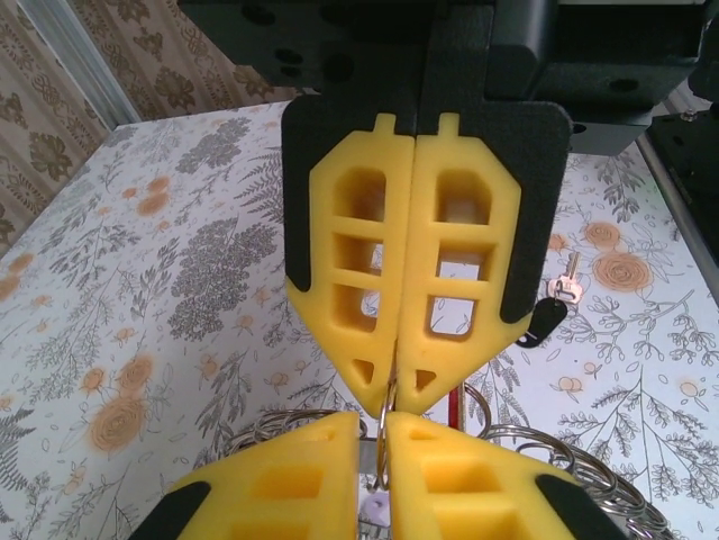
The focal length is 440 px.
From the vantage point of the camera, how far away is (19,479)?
0.318 meters

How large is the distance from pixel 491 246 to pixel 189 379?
322mm

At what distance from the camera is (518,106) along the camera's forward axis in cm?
7.5

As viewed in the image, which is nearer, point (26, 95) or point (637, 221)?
point (637, 221)

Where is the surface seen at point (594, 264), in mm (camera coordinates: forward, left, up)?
(340, -181, 4)

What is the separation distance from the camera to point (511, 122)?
0.250 ft

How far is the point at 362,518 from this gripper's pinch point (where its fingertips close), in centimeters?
19.4

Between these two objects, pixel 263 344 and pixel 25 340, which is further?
pixel 25 340

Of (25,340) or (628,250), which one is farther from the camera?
(25,340)

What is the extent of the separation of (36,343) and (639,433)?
49.6 cm

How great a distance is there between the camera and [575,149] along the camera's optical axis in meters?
0.121

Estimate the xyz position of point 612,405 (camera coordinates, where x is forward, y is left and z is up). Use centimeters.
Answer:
(26.8, -15.4, -8.3)

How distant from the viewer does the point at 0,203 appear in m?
0.558

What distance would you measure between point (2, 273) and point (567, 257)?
0.595 m

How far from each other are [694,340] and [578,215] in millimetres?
135

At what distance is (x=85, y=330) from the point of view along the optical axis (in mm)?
407

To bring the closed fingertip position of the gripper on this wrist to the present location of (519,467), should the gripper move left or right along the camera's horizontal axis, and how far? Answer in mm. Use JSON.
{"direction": "right", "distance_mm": 23}

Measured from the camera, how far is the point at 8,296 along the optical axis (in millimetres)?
466

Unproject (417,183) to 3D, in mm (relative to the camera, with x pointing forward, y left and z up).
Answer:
(83, -10, 16)

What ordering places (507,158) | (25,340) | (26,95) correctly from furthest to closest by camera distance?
(26,95)
(25,340)
(507,158)

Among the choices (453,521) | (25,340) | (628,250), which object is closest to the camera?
(453,521)

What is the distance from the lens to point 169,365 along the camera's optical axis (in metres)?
0.359

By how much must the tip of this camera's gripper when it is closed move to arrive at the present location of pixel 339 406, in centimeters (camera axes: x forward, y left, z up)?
(21.2, 1.8, -6.0)

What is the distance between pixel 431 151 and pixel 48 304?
1.630 feet

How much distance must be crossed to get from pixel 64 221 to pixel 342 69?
0.586 m

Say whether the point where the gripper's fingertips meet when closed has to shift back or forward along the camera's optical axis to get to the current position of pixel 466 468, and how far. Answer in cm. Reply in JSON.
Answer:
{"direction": "back", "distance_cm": 2.3}

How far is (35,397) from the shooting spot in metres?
0.366
